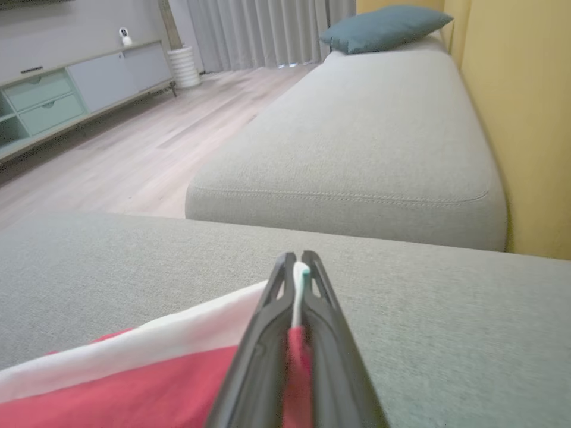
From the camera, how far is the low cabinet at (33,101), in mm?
The depth is 1872 millimeters.
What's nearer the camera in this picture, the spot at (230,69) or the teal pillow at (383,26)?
I'd say the teal pillow at (383,26).
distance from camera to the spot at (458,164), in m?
Close to 0.447 meters.
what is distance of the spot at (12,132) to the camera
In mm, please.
1860 millimeters, roughly.
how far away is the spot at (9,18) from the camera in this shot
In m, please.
Roughly 1.990 meters from the viewpoint.
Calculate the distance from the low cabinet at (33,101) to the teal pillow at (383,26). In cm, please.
Somewhere around 208.2 centimeters.
